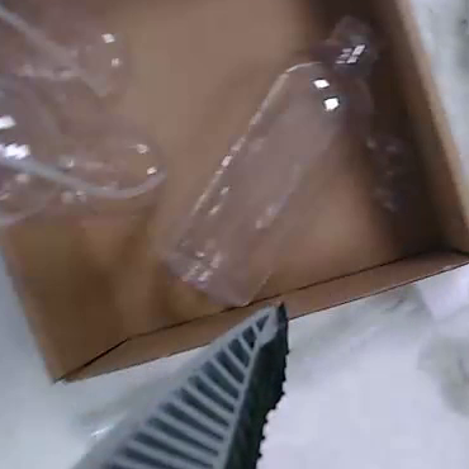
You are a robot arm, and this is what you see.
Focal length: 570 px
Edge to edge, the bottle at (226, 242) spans 3.4 cm.
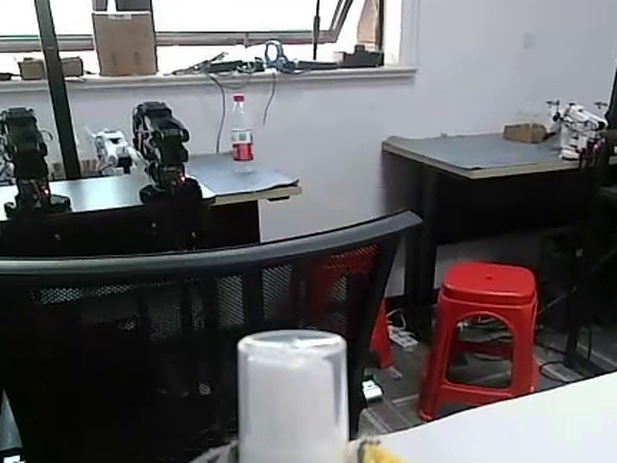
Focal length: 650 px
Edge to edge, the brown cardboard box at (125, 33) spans 15.0 cm.
